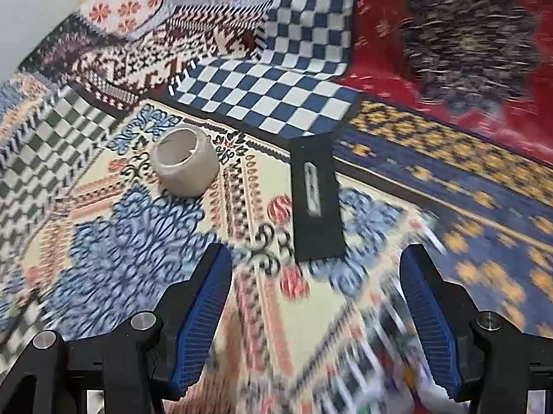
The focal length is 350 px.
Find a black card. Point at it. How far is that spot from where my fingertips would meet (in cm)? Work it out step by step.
Where the fingertips would meet: at (314, 262), depth ≈ 12.9 cm
Black card: at (314, 185), depth ≈ 18.5 cm
Forward = object depth − fingertip depth = 18.5 − 12.9 = 5.6 cm
Right of the fingertips ≈ 0.0 cm
Down from the fingertips ≈ -2.6 cm
Straight-line distance = √(forward² + right² + down²) = √(5.6² + 0.0² + (-2.6)²) = 6.2 cm
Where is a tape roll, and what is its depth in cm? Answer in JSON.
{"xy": [184, 159], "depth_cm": 19.1}
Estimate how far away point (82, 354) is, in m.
0.06
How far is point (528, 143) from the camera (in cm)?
22.1
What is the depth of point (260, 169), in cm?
19.9
